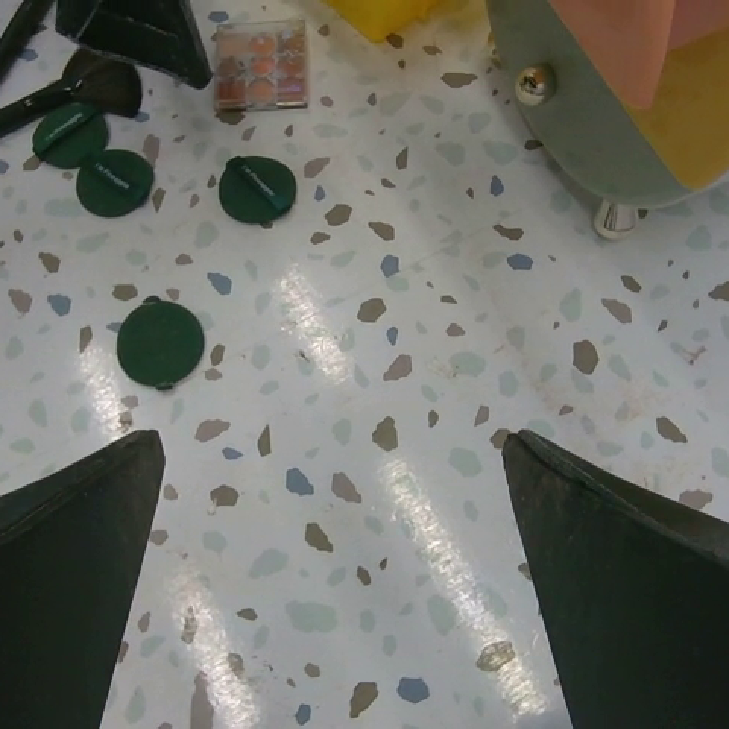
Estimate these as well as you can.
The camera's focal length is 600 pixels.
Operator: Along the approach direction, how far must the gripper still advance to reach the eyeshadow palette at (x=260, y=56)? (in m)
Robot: 0.363 m
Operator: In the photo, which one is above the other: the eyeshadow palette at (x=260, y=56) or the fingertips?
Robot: the eyeshadow palette at (x=260, y=56)
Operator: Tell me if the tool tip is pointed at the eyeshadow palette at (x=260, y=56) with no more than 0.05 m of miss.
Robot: no
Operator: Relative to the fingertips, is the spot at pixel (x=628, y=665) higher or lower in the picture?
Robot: lower
